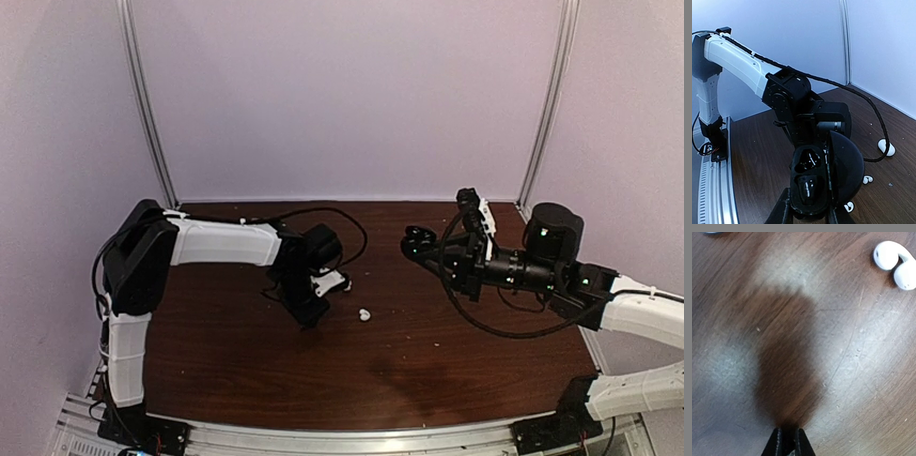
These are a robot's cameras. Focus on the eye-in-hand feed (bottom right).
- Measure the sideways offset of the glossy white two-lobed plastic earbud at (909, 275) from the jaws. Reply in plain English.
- Just about 59 millimeters right.
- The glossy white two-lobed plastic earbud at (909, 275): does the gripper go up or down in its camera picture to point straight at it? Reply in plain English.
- Go up to aim at the glossy white two-lobed plastic earbud at (909, 275).
